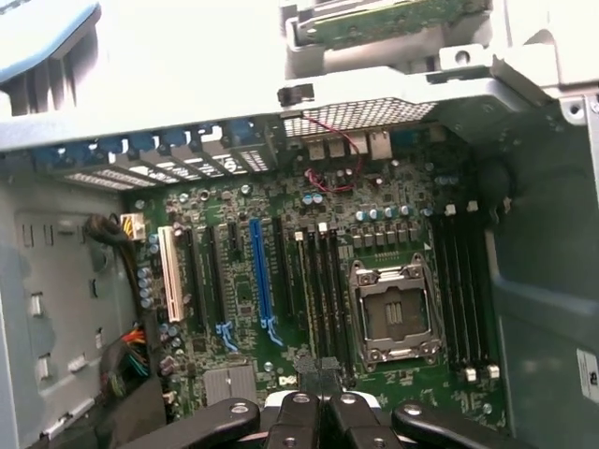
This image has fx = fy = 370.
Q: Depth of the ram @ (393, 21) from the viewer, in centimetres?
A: 30.4 cm
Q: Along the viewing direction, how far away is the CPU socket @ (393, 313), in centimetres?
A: 33.8 cm
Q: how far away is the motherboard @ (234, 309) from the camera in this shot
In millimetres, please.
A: 343 mm
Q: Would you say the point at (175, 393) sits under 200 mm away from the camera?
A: no
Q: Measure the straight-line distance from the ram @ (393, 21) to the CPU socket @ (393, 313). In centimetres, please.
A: 25.3 cm
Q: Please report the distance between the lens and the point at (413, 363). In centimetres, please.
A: 34.0 cm
